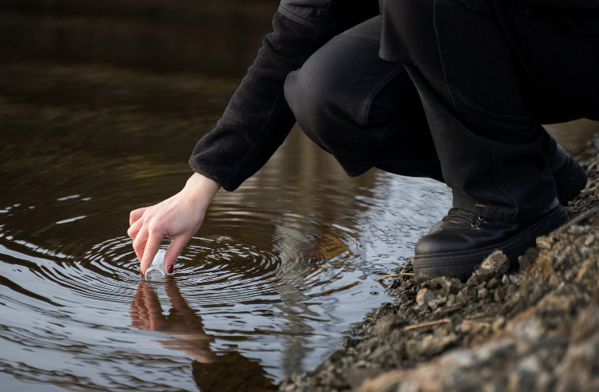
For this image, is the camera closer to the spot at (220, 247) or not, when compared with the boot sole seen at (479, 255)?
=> No.
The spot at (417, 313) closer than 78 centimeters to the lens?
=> No.
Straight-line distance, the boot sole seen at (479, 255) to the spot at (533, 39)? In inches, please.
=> 14.1 inches.
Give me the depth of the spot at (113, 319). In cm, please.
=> 176.8 centimeters.
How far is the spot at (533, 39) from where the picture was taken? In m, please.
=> 1.683 meters.
